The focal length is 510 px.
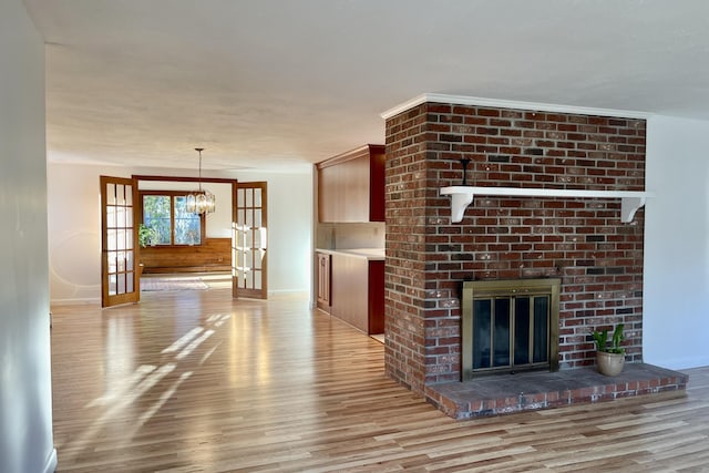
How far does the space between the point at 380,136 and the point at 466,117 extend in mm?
1770

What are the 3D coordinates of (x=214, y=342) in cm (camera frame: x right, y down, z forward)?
(-153, 116, 561)

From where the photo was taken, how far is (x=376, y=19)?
91.7 inches

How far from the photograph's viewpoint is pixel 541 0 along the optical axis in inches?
84.1

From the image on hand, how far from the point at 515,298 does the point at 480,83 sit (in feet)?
5.51

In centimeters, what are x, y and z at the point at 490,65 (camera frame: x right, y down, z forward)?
(80, -101, 304)

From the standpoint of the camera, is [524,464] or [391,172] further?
[391,172]

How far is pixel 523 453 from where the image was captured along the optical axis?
9.64ft

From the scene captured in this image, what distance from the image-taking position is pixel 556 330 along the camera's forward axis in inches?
163

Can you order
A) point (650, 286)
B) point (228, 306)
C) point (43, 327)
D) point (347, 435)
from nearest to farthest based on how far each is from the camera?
1. point (43, 327)
2. point (347, 435)
3. point (650, 286)
4. point (228, 306)

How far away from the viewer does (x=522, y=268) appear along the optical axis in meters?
4.10

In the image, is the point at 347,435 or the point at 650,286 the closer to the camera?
the point at 347,435

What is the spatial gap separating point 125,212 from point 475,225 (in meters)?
6.29

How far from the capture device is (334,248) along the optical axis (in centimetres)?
788

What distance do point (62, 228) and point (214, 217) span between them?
5162 millimetres

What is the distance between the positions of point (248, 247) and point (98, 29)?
662 cm

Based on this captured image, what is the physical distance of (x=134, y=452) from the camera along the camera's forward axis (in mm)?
2926

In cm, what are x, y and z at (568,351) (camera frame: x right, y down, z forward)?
(176, 95, 423)

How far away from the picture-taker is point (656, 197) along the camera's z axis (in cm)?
454

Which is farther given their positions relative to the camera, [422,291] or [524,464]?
[422,291]

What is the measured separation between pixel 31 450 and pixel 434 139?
3.04 meters

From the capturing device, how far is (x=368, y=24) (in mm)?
2395

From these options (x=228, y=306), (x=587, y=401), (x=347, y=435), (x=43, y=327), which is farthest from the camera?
(x=228, y=306)
